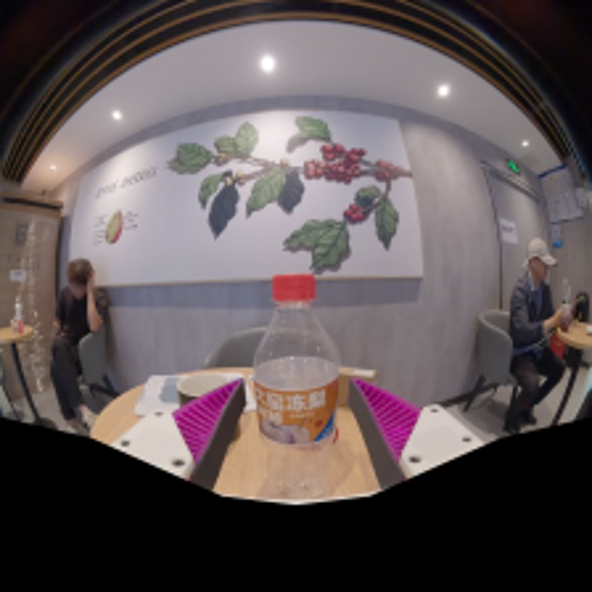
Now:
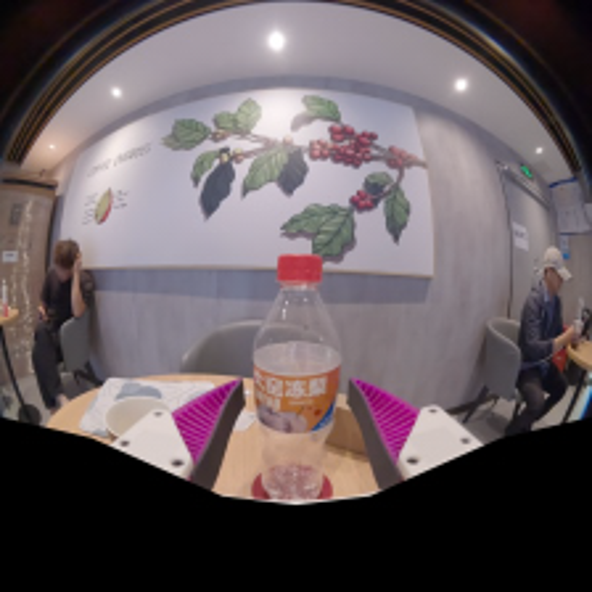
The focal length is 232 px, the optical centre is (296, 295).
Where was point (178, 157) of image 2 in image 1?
[184, 180]
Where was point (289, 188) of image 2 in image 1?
[288, 207]
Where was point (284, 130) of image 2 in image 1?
[280, 152]
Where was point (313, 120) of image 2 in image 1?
[306, 141]
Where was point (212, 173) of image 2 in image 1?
[218, 195]
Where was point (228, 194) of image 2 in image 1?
[234, 214]
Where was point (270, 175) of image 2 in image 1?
[271, 195]
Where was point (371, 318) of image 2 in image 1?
[369, 318]
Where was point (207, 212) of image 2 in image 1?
[216, 232]
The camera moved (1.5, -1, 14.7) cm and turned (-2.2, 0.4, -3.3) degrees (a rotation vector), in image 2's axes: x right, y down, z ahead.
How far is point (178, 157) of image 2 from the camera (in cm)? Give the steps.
Same point in image 1: (184, 180)
Lens distortion: too large to triangulate
Estimated depth ≈ 108.7 cm
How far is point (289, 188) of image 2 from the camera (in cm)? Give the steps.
Same point in image 1: (288, 207)
Lens distortion: too large to triangulate
Estimated depth ≈ 111.8 cm
